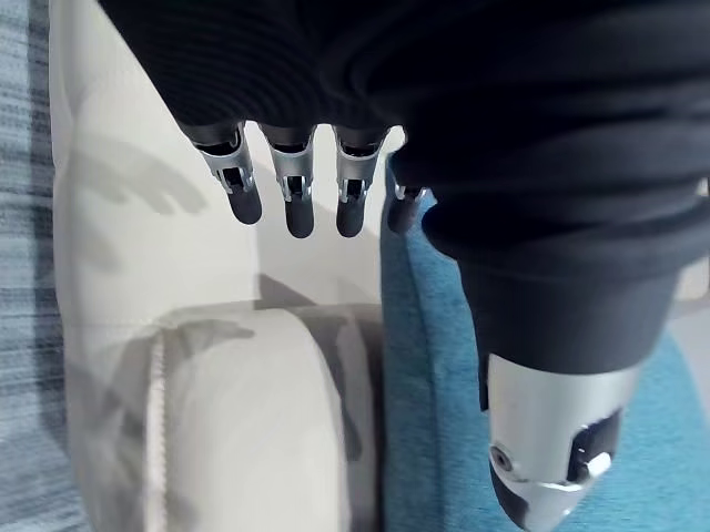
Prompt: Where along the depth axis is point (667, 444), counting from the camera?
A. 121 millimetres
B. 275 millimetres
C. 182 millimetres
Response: C

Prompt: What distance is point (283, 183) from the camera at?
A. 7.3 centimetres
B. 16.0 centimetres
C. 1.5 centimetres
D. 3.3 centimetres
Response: B

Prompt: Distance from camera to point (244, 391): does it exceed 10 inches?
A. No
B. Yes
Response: A

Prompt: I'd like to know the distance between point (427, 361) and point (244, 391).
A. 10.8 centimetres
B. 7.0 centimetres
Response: A

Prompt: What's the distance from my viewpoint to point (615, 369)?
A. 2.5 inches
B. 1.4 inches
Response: A

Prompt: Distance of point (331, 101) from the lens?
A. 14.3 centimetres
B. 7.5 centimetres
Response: B

